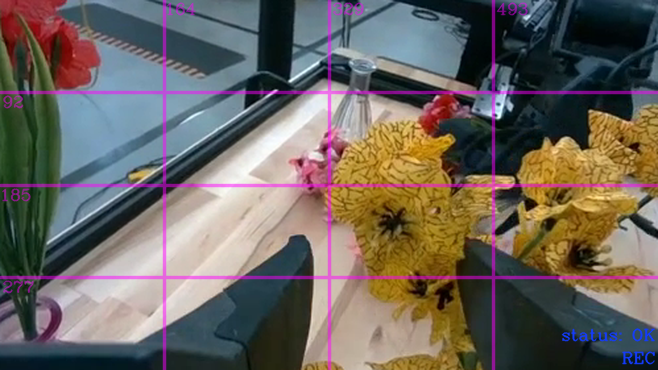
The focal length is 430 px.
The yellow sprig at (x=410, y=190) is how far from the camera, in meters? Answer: The range from the camera to the yellow sprig at (x=410, y=190) is 0.110 metres.
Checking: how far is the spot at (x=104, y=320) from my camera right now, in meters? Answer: The z-distance from the camera to the spot at (x=104, y=320) is 0.360 metres.
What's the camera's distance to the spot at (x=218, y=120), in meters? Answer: From where the picture was taken, the spot at (x=218, y=120) is about 2.341 metres away.
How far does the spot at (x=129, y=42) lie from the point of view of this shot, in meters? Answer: From where the picture was taken, the spot at (x=129, y=42) is about 2.983 metres away.
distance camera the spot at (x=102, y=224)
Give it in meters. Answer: The z-distance from the camera to the spot at (x=102, y=224) is 0.428 metres.
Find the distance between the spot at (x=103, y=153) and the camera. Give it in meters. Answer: The distance from the camera to the spot at (x=103, y=153) is 1.972 metres.
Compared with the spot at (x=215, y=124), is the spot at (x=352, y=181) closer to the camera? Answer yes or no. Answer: yes
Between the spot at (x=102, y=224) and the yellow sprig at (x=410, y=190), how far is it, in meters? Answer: As the crow flies, the yellow sprig at (x=410, y=190) to the spot at (x=102, y=224) is 0.402 metres.
